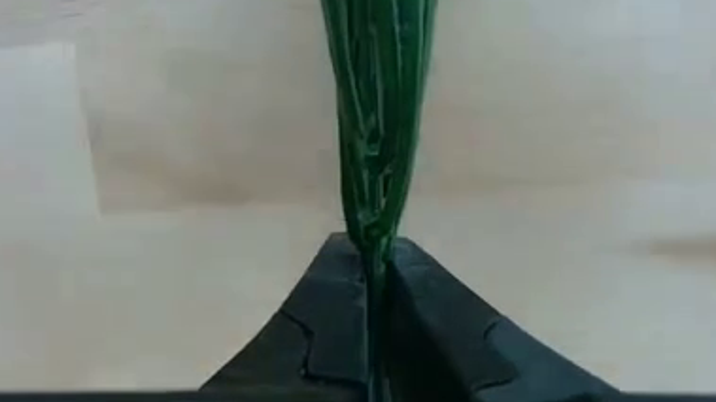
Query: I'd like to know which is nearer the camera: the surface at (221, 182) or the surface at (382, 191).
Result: Comparing the surface at (221, 182) and the surface at (382, 191), the smaller distance from the camera belongs to the surface at (382, 191).
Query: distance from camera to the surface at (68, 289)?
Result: Relative to the camera, the surface at (68, 289) sits at a depth of 15.8 centimetres.
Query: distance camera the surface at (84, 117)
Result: As far as I can tell, the surface at (84, 117) is 14.6 centimetres from the camera.
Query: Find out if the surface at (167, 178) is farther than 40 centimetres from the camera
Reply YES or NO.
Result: NO
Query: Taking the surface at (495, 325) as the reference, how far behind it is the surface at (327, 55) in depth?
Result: The surface at (327, 55) sits deeper in the scene than the surface at (495, 325), by 6.5 centimetres.
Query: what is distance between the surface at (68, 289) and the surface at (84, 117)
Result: From the surface at (68, 289) to the surface at (84, 117) it is 4.7 centimetres.
